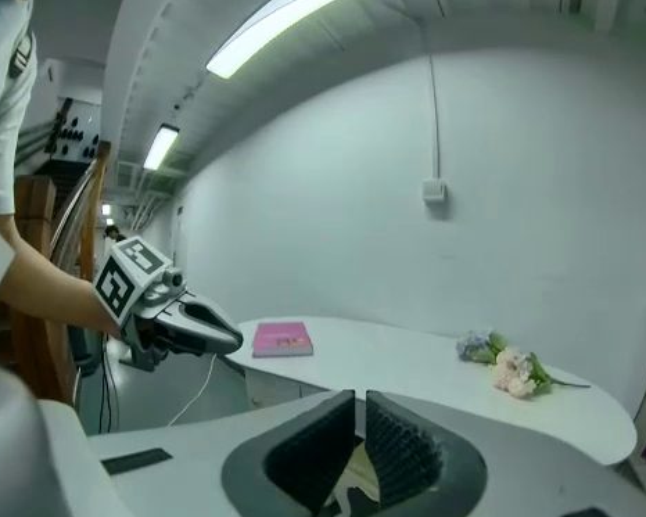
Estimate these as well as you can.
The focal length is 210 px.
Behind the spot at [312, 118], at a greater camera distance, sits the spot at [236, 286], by 0.40 m.
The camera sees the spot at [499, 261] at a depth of 0.59 m.
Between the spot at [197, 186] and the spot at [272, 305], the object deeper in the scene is the spot at [197, 186].
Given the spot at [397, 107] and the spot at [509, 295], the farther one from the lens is the spot at [397, 107].
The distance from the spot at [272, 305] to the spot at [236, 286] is 0.49 m.
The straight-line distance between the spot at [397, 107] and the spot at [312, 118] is 0.59 m.
